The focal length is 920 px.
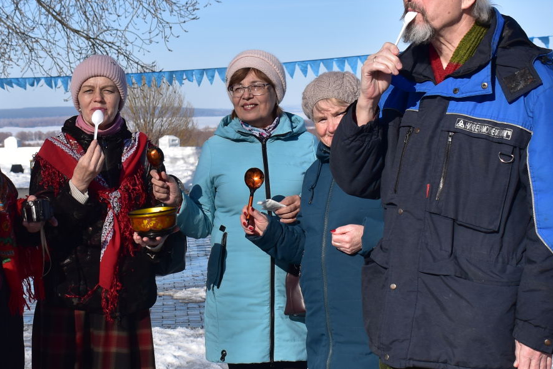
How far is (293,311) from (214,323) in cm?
33

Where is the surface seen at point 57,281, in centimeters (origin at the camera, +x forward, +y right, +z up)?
(346, -84, -37)

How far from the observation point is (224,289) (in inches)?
148

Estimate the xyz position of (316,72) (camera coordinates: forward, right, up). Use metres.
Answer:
(16.87, 0.71, 2.02)

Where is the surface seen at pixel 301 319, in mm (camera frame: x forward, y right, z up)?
(3702, 98, -542)

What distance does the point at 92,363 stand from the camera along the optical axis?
3.56m

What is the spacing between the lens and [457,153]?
2510 millimetres

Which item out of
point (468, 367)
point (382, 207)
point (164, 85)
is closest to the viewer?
point (468, 367)

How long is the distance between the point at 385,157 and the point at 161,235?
39.6 inches

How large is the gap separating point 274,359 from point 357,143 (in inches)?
50.6

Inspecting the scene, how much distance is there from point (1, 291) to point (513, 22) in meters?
1.92

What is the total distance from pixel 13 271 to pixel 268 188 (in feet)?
3.55

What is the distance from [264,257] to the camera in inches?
147

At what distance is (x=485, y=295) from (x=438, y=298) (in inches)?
4.9

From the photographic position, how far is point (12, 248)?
324 cm

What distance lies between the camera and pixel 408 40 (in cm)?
270

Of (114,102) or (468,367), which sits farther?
(114,102)

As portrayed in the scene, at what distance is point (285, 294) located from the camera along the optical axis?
372 centimetres

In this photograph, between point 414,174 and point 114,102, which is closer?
point 414,174

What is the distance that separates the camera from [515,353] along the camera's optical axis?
2.45 m

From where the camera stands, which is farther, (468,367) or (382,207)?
(382,207)

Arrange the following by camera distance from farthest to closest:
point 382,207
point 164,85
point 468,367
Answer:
point 164,85 > point 382,207 > point 468,367

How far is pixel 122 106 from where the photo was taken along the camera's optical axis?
12.1 ft
